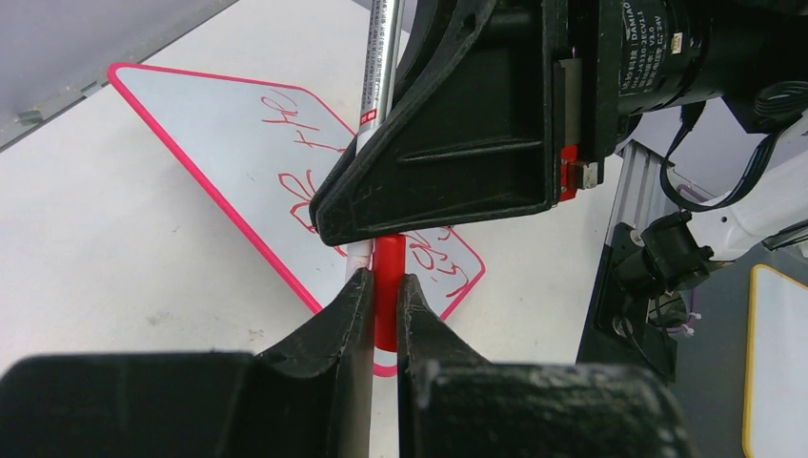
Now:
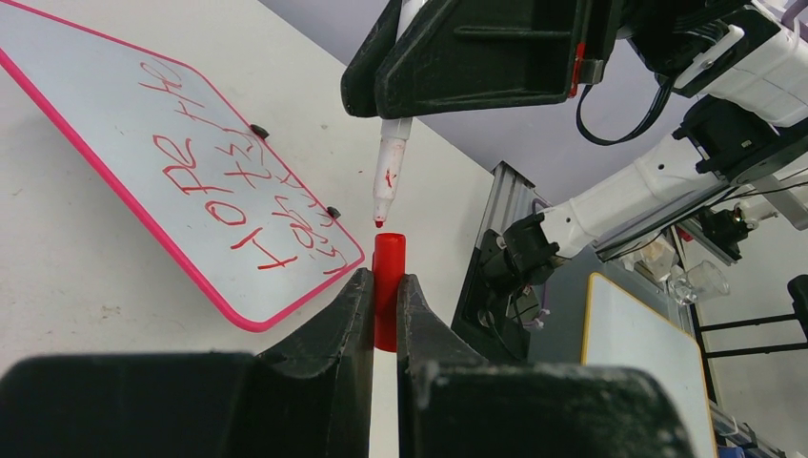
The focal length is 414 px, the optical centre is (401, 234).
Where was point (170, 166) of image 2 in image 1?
[295, 205]
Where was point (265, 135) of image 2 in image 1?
hidden
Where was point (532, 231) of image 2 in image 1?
[677, 231]
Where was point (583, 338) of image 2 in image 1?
[747, 345]
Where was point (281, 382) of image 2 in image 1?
on the gripper
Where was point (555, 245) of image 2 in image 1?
[708, 250]
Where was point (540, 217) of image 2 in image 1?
[686, 216]
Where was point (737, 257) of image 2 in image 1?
out of view
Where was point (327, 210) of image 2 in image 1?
hidden
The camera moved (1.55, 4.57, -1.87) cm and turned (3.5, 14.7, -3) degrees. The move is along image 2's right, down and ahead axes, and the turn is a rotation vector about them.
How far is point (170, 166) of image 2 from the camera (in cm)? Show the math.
In image 1: (295, 205)
Lens distortion: small
With the camera's turn undone = (295, 205) rotated by (-3.5, -14.7, 3) degrees = (173, 220)
Disparity in y = 220 - 166 = 54 px
Pixels from centre = 220 - 234 = -14 px
Depth = (focal length × move down - pixels from centre × move ahead) / disparity = (414 × 4.57 - (-14) × (-1.87)) / 54 = (1891.98 - 26.18) / 54 = 1865.8 / 54 = 34.6 cm
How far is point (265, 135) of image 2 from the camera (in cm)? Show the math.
In image 1: hidden, so can't triangulate
Depth by eye ≈ 56.7 cm
